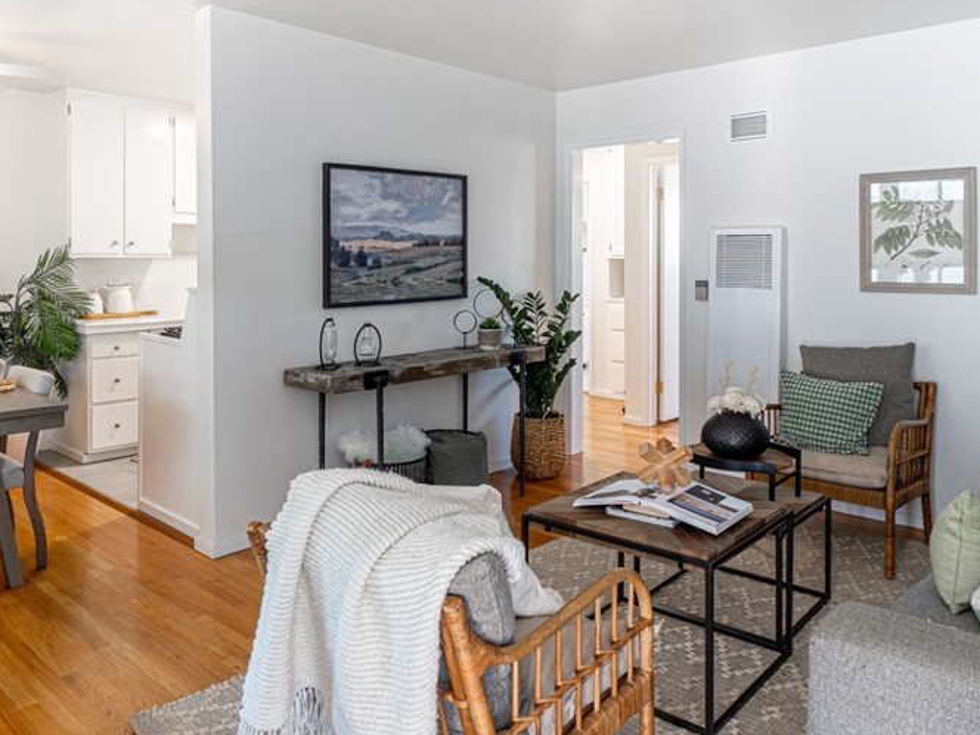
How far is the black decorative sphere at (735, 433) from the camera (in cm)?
313.9
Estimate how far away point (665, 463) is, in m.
2.744
